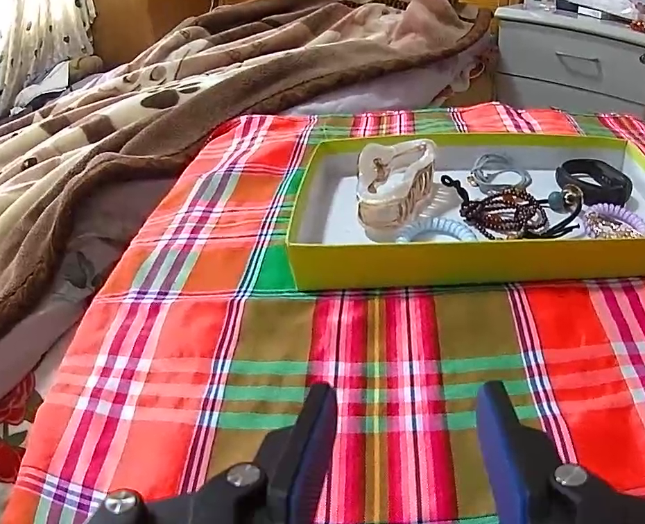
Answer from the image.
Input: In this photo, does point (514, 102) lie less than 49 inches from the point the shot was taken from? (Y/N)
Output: Y
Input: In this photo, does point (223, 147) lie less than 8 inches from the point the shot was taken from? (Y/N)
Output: N
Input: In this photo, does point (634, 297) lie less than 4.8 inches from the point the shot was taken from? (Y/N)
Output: N
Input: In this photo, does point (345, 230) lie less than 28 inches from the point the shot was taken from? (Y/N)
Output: Y
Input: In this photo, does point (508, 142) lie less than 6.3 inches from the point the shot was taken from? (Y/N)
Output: N
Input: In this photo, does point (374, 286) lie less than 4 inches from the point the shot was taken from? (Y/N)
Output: N
